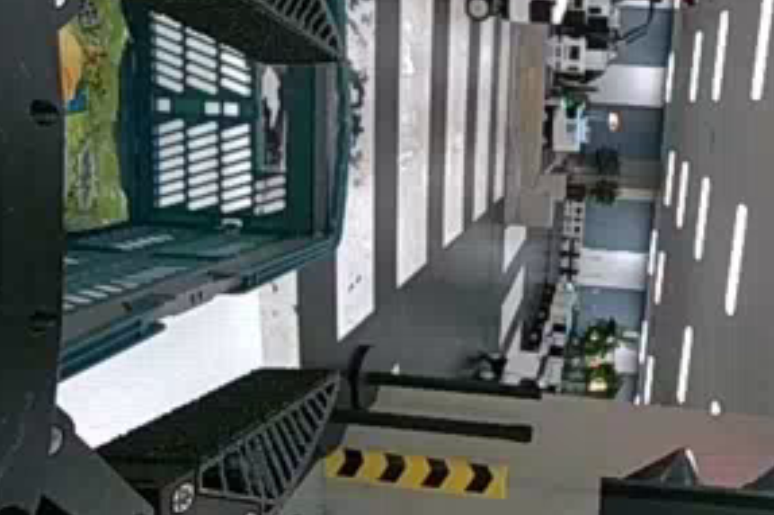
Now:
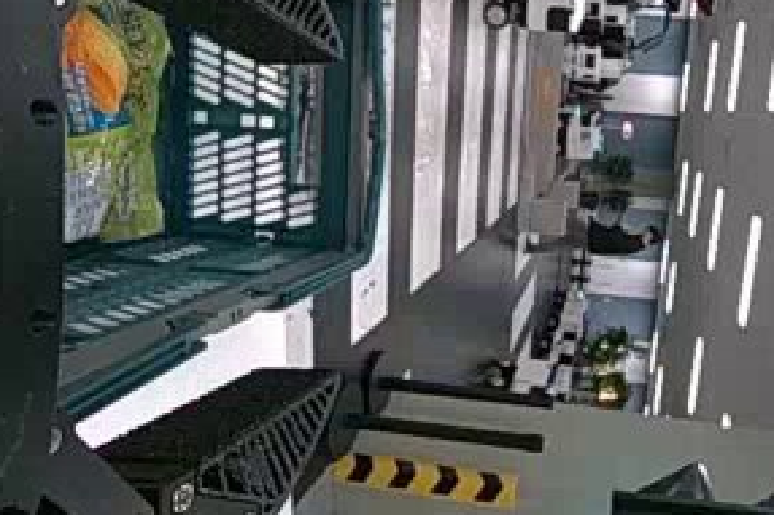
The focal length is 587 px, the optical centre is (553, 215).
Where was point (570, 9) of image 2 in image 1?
[553, 0]
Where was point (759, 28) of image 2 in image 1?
[742, 17]
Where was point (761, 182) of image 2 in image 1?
[748, 171]
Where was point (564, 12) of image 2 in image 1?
[547, 3]
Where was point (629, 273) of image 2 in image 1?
[618, 264]
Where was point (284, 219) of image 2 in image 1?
[251, 206]
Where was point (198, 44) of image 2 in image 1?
[158, 31]
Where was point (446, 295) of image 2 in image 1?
[434, 289]
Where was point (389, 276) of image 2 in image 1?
[375, 271]
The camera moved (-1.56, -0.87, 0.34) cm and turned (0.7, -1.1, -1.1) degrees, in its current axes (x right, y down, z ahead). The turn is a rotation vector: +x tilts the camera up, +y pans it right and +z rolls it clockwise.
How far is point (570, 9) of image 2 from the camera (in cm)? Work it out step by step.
Match in image 1: (553, 0)
Lens distortion: small
Without the rotation = (553, 0) rotated by (-0.7, 1.1, 1.1) degrees = (568, 8)
Disparity in x = 568 − 570 = -2 px, too small to triangulate
Estimated depth ≈ 418.6 cm
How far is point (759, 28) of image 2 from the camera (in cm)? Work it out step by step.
Match in image 1: (742, 17)
Lens distortion: small
Without the rotation = (742, 17) rotated by (-0.7, 1.1, 1.1) degrees = (757, 27)
Disparity in x = 757 − 759 = -2 px, too small to triangulate
Estimated depth ≈ 716.4 cm
